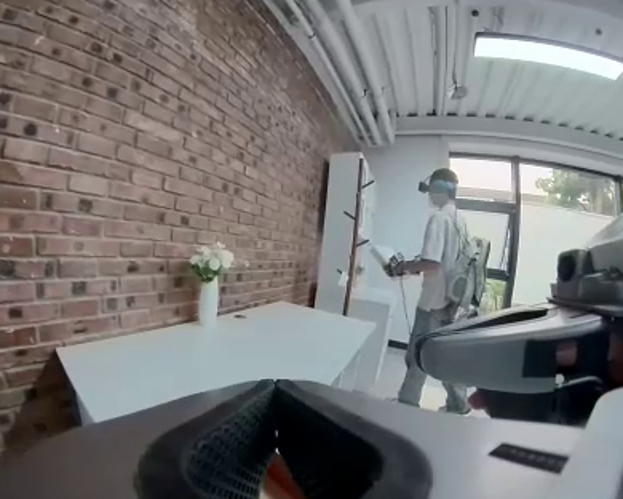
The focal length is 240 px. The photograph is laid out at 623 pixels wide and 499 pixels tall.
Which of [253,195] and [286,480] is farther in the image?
[253,195]

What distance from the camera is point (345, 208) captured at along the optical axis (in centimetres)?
199.1

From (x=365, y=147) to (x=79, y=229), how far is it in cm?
349.8

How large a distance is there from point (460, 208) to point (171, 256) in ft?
12.525

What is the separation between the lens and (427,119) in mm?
3080

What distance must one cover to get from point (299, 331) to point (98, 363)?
0.763 metres

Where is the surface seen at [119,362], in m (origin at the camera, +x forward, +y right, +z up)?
(0.479, -0.499, -0.295)

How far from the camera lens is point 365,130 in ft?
9.397

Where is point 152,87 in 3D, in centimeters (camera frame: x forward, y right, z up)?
(65.1, -52.6, 57.7)

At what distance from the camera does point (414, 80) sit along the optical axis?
93.84 inches

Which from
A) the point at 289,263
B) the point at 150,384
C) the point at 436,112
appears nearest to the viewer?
the point at 150,384

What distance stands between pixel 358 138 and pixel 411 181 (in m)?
0.909

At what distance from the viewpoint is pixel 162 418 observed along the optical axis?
0.200 ft

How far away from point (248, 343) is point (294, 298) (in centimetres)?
102.2

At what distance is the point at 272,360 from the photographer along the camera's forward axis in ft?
2.288

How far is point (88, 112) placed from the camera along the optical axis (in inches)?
18.80

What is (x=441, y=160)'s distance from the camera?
310.3 centimetres

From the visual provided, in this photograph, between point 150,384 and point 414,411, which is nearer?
point 414,411

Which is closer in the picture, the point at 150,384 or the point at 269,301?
the point at 150,384

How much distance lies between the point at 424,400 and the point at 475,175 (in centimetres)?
321.8

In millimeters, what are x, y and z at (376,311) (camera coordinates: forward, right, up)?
(1835, 505, -469)

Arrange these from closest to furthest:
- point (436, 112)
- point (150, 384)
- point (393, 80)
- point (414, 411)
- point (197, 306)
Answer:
1. point (414, 411)
2. point (150, 384)
3. point (197, 306)
4. point (393, 80)
5. point (436, 112)

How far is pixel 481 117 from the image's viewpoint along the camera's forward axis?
281.2 centimetres
